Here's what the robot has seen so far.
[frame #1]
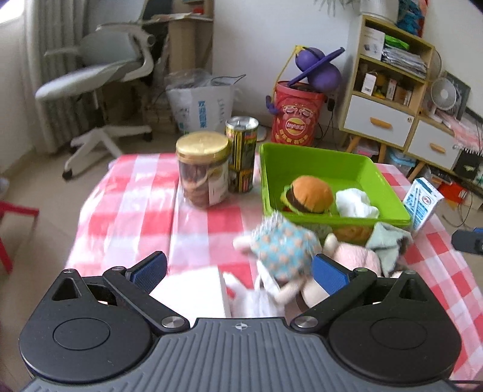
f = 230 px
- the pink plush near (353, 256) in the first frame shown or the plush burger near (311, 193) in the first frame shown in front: the pink plush
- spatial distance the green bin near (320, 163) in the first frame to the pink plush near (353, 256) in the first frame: 26 centimetres
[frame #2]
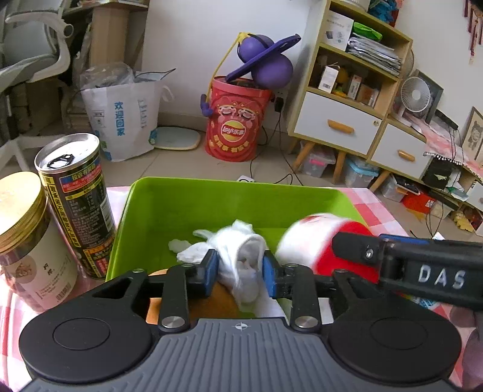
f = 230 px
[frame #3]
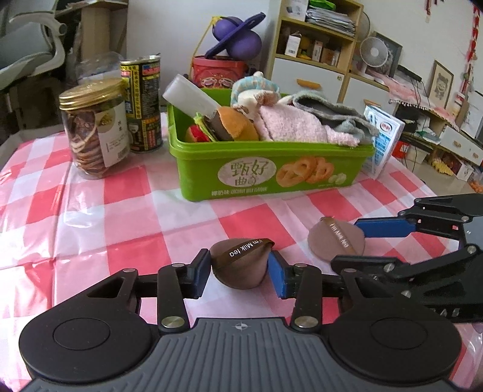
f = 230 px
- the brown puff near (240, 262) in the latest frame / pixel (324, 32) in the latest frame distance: 111 centimetres
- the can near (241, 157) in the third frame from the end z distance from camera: 37 centimetres
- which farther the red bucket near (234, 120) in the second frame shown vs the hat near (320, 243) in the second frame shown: the red bucket
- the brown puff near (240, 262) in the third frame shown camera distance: 14 centimetres
